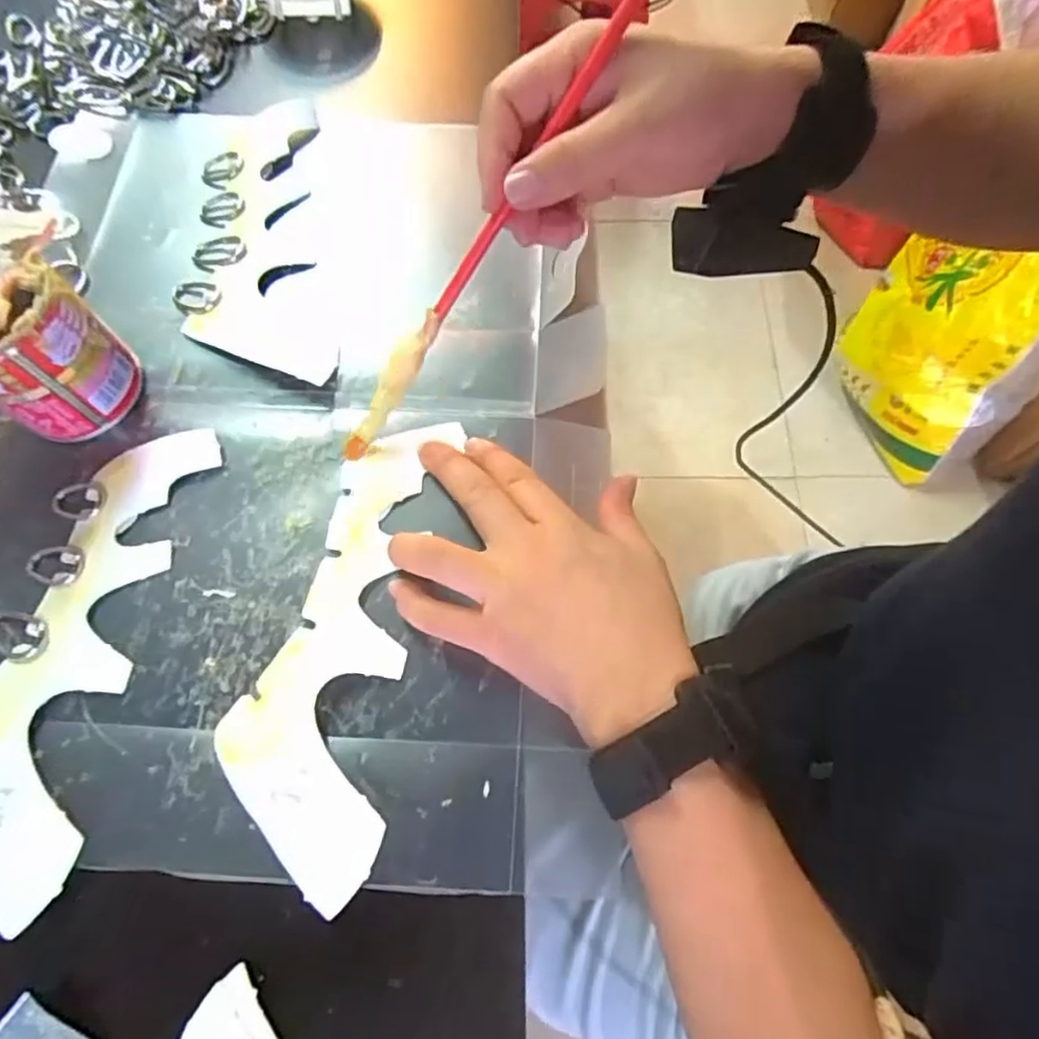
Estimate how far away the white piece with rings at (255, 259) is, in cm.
37.9
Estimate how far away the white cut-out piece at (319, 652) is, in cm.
29.4
